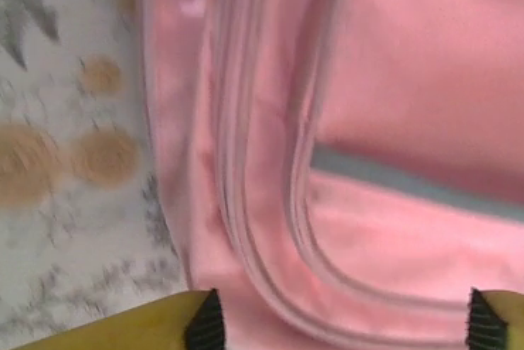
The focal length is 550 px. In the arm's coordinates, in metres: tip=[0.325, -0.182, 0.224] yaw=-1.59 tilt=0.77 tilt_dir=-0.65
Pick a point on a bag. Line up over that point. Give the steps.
Bag: pixel (504, 87)
Spot straight below the gripper: (140, 240)
Offset right in the image: about 0.130 m
Offset up in the image: about 0.066 m
Image right, in the arm's axes = (cos(yaw), sin(yaw)) = (cos(-1.59), sin(-1.59)) = (-0.019, -1.000)
Image up, in the arm's axes = (-sin(yaw), cos(yaw)) = (1.000, -0.019)
Move = offset right * image right + offset up * image up = 0.130 * (-0.019, -1.000) + 0.066 * (1.000, -0.019) = (0.064, -0.131) m
New position = tip + move = (0.325, -0.182) + (0.064, -0.131) = (0.389, -0.313) m
Distance to move = sqrt(0.064^2 + (-0.131)^2) = 0.146 m
Lined up to begin with (within 0.02 m)? 0.146 >= 0.02, so no
